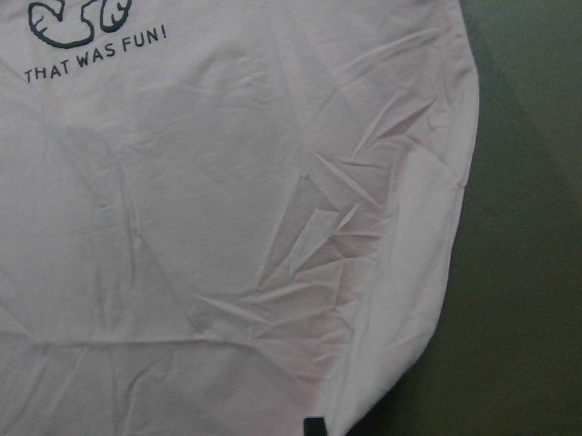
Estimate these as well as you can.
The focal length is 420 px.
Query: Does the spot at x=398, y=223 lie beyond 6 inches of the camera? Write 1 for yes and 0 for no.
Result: 1
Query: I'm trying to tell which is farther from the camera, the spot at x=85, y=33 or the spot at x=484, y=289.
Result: the spot at x=85, y=33
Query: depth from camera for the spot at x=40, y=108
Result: 11.7 inches
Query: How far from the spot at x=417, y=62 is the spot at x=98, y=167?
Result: 8.6 inches
